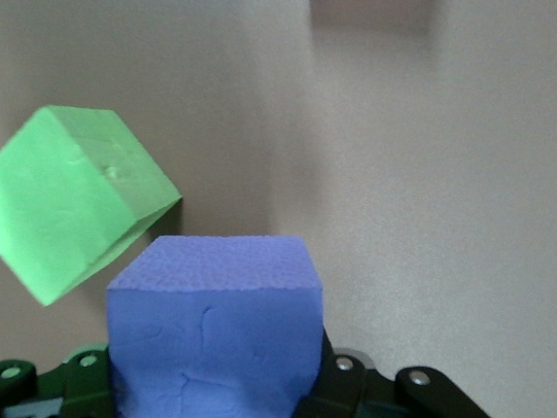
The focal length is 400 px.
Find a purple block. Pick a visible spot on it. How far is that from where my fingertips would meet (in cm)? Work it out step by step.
Where the fingertips would meet: pixel (227, 337), depth: about 16.4 cm
Purple block: pixel (215, 316), depth: about 10.7 cm
Forward = object depth - fingertip depth = 10.7 - 16.4 = -5.7 cm
Right of the fingertips: about 0.0 cm
Down from the fingertips: about -2.7 cm
Total distance = sqrt(forward^2 + right^2 + down^2) = sqrt((-5.7)^2 + 0.0^2 + (-2.7)^2) = 6.3 cm
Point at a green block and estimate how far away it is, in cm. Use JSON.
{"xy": [74, 187], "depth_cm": 15.8}
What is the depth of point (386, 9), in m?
0.192
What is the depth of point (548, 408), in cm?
21.0
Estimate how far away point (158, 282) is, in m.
0.111
